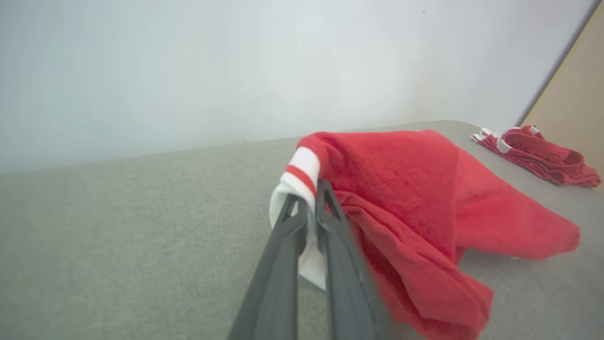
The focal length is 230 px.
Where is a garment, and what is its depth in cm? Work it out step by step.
Pixel: (527, 149)
Endpoints: (529, 170), (546, 140)
Size in pixels = sqrt((546 - 529)**2 + (170 - 140)**2) = 34 px
Actual size ~ 5.1 cm
Distance from the camera = focal length * actual size / size in pixels = 230 * 5.1 / 34 = 34.5 cm
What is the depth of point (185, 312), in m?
0.13
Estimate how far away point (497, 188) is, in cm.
18.2
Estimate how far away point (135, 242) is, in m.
0.16
